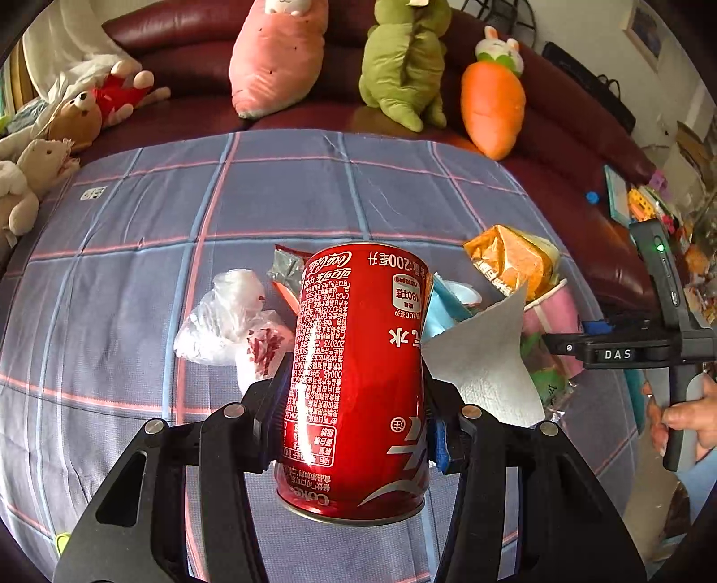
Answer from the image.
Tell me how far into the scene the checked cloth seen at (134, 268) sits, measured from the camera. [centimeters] It's 20.7 centimeters away.
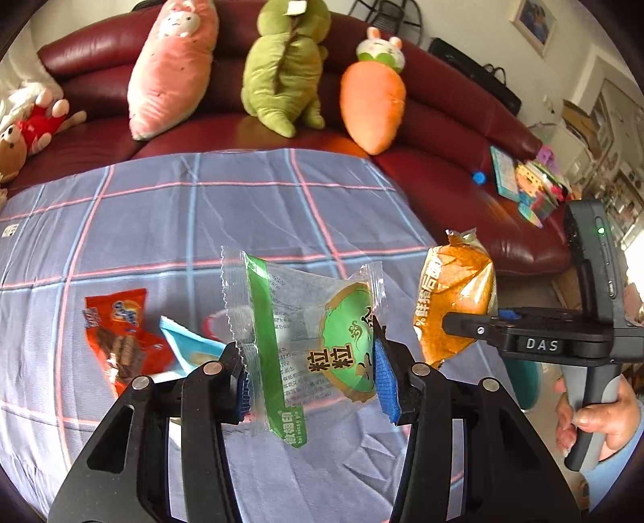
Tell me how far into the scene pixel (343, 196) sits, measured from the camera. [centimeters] It's 39.4 centimeters away.
